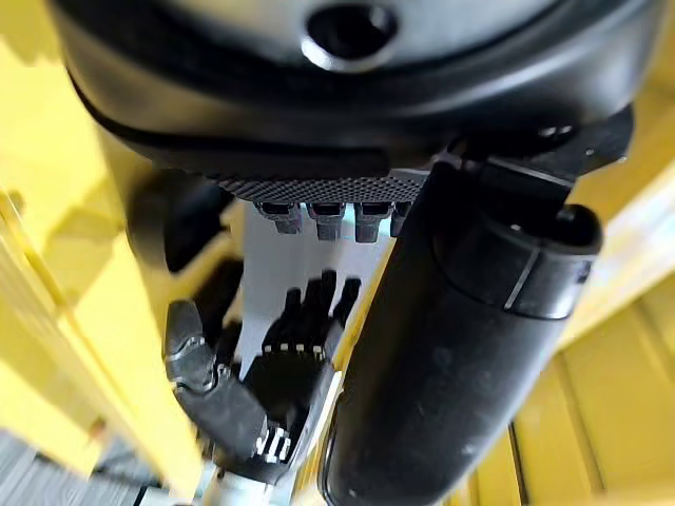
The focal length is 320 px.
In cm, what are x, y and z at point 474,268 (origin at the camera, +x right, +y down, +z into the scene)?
(2.5, 0.1, 6.5)

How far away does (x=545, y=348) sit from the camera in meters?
0.071

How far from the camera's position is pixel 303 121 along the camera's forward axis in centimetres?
5.6

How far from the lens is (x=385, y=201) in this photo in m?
0.104

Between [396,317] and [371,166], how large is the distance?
1.42 inches

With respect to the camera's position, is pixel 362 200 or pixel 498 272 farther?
pixel 362 200

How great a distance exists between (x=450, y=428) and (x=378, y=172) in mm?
64

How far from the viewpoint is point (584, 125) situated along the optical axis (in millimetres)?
57

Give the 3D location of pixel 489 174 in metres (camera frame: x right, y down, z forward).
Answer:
(0.026, -0.017, 0.061)

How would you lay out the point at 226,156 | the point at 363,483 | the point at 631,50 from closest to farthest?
the point at 631,50, the point at 226,156, the point at 363,483

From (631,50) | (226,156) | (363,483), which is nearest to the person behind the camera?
(631,50)

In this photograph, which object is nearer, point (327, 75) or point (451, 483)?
point (327, 75)

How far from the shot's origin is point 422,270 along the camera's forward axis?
2.82 inches

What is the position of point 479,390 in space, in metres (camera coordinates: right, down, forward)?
(0.030, 0.029, 0.075)

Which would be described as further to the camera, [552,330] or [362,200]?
[362,200]

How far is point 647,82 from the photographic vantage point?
17.4cm

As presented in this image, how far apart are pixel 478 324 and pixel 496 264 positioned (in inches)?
0.56

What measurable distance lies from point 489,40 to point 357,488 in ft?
0.380

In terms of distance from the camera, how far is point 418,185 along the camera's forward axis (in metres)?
0.084

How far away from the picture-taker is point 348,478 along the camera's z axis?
0.331 feet

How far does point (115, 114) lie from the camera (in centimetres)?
6.3
